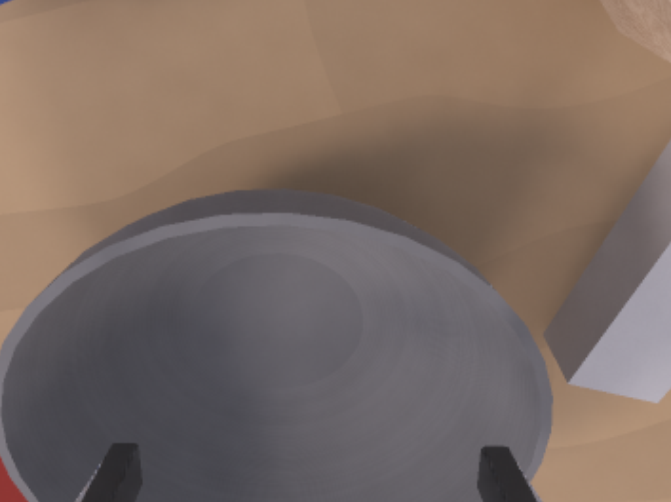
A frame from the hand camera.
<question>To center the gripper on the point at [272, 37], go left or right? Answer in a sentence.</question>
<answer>The side of the gripper that the point at [272, 37] is on is the left.</answer>
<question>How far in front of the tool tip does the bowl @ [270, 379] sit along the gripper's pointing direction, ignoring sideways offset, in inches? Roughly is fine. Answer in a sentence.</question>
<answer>Measured along the approach axis, the fingertips are short of the bowl @ [270, 379] by 3 inches.</answer>
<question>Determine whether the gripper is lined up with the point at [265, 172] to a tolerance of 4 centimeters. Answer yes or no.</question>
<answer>no</answer>
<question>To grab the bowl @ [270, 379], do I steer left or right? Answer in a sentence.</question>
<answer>Aligning the TCP with the bowl @ [270, 379] requires a shift to the left.</answer>
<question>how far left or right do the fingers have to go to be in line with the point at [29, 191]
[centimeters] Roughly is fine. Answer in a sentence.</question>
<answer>Taken left-right from the claw, the point at [29, 191] is located 9 centimeters to the left.</answer>
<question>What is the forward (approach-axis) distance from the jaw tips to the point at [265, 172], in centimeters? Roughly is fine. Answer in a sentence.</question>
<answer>To be level with the point at [265, 172], the gripper must still advance 6 centimeters.</answer>
